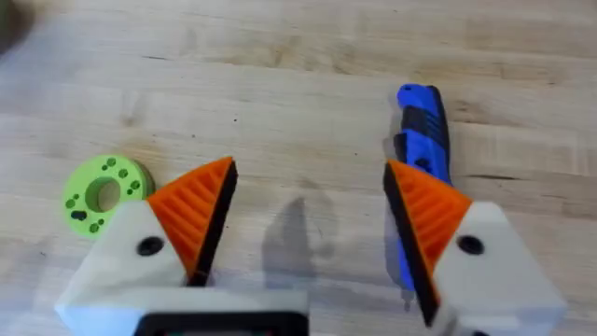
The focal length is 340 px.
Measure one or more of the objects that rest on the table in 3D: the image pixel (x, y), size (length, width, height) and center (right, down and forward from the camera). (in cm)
1. green plastic ring: [83, 213]; [8.9, 7.1, 2.5]; [-20.2, 2.3, 36.4] cm

